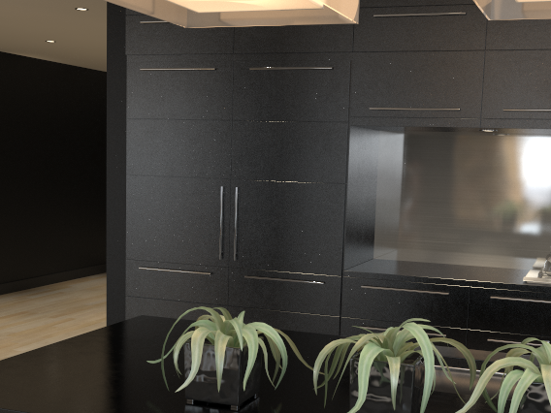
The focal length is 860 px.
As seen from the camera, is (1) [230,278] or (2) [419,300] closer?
(2) [419,300]

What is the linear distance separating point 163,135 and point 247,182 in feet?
2.03

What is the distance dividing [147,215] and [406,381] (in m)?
3.61

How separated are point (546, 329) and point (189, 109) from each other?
2.40 metres

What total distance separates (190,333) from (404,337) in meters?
0.50

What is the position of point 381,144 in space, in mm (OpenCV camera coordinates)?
(672, -386, 5476)

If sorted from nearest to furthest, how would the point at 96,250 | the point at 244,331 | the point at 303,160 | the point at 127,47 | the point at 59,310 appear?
the point at 244,331 → the point at 303,160 → the point at 127,47 → the point at 59,310 → the point at 96,250

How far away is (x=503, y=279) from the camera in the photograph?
4.70 metres

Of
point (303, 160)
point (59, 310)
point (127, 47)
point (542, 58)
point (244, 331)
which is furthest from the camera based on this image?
point (59, 310)

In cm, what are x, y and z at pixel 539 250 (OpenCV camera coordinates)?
(159, 27, 515)

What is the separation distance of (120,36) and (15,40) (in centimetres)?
383

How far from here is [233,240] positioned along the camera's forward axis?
511 cm

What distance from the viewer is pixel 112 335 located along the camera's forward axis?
2.77 metres

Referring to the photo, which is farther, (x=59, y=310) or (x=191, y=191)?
(x=59, y=310)

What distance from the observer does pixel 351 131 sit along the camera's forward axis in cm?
488

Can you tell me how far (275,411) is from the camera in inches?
78.1

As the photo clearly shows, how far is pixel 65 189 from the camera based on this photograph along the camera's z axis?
36.0 ft

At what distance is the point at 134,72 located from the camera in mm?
5296

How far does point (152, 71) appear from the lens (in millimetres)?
5250

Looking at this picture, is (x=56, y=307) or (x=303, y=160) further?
(x=56, y=307)

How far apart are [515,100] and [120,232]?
8.19 ft

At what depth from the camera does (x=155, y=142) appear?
5.27m

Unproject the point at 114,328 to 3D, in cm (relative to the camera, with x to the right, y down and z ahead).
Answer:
(-55, 41, 289)
